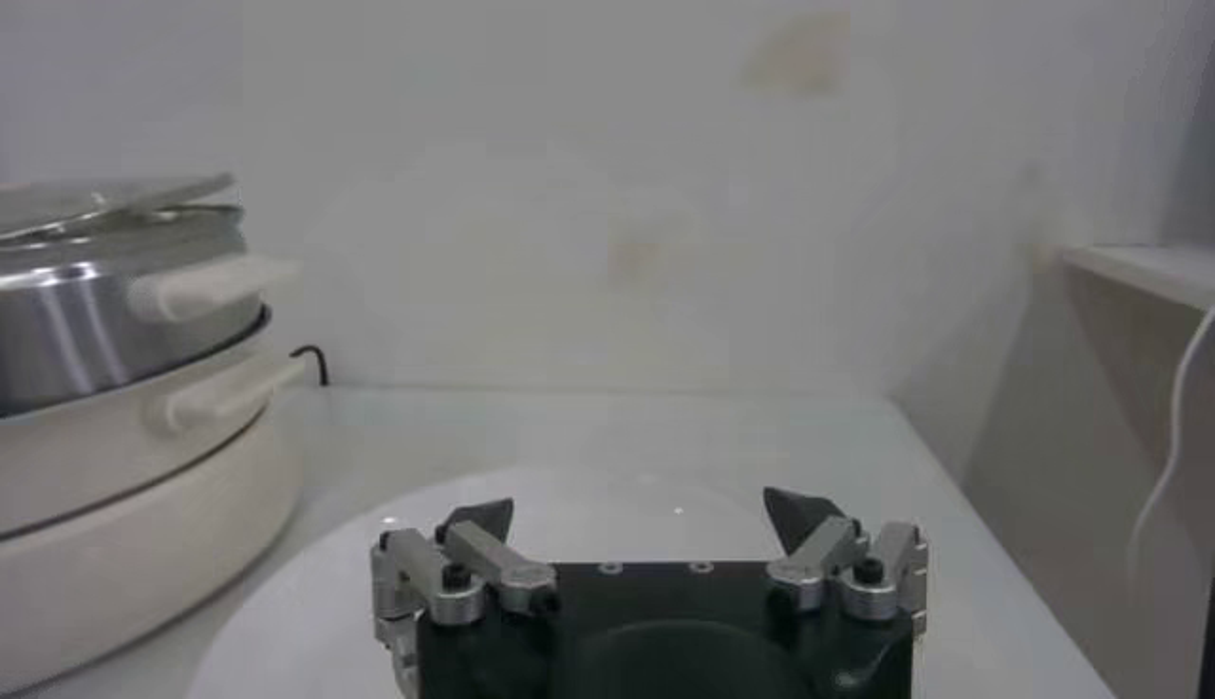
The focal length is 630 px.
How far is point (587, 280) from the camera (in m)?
0.627
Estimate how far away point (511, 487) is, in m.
0.451
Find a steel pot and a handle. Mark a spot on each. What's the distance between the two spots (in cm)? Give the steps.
Steel pot: at (133, 280), depth ≈ 30.8 cm
Handle: at (171, 297), depth ≈ 30.8 cm
Difference across the image ≈ 2.1 cm
Depth difference = 30.8 - 30.8 = 0.0 cm
Straight-line distance = sqrt(difference across the image^2 + depth difference^2) = sqrt(2.1^2 + 0.0^2) = 2.1 cm
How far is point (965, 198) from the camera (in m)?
0.566
